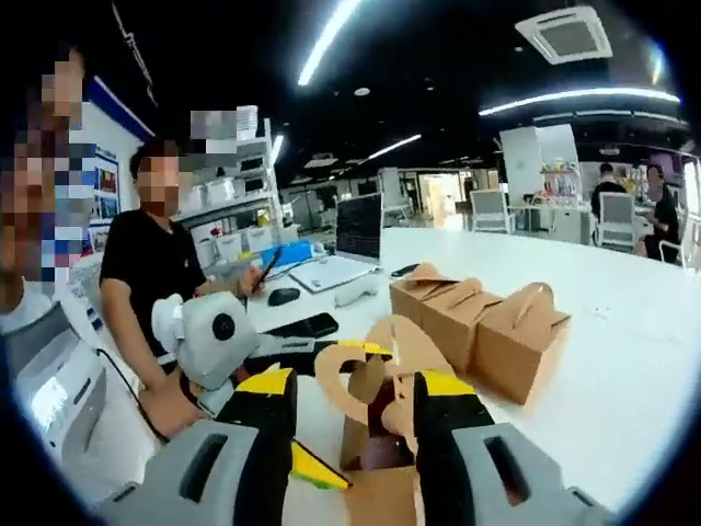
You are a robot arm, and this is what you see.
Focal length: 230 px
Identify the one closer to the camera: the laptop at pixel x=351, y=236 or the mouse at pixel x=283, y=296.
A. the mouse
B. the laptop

A

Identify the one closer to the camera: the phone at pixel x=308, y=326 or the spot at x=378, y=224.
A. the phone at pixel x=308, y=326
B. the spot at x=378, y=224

A

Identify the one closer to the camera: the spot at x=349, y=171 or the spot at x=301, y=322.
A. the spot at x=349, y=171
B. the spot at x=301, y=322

B

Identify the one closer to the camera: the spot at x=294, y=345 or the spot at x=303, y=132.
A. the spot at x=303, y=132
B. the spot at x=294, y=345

B

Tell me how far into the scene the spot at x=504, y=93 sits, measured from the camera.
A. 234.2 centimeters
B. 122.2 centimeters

A

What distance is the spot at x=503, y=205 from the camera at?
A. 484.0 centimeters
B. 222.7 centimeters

B

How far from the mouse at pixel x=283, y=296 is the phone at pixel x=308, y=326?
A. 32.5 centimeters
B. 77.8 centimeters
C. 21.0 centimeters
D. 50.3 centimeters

C

